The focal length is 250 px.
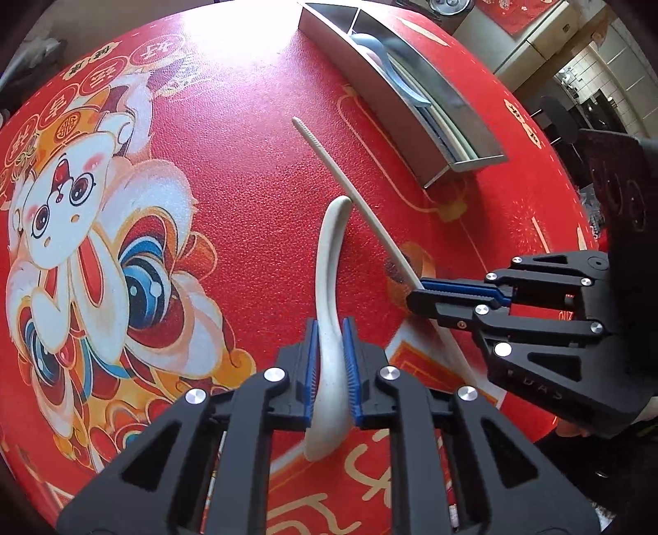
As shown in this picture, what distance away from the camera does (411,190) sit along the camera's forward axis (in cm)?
18.1

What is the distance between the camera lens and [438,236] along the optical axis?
0.582 feet

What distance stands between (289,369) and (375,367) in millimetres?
31

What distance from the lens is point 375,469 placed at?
12.4cm

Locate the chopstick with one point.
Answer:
(350, 189)

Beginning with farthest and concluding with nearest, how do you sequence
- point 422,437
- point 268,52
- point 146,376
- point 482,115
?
point 482,115
point 268,52
point 146,376
point 422,437

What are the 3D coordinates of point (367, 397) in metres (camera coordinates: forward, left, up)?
(0.073, -0.012, -0.043)

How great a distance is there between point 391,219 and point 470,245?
2.99 inches

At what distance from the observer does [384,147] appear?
18.6 cm

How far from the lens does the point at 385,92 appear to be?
0.540 feet

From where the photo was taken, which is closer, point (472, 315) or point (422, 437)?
point (422, 437)

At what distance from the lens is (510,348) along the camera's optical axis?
0.08 metres

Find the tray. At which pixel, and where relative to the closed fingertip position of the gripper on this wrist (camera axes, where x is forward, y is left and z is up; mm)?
(411, 136), offset (36, -63, 131)

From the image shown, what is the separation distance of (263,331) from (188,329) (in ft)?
0.14

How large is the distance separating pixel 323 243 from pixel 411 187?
0.302 feet

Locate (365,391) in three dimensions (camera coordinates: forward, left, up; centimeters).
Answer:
(7.5, -1.2, -4.1)

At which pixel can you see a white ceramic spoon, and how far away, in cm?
[329, 264], 14.0 cm

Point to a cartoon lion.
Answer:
[82, 214]

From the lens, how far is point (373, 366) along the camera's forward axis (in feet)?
0.28

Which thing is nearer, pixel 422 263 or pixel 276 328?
pixel 276 328

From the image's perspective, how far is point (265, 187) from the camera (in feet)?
0.50
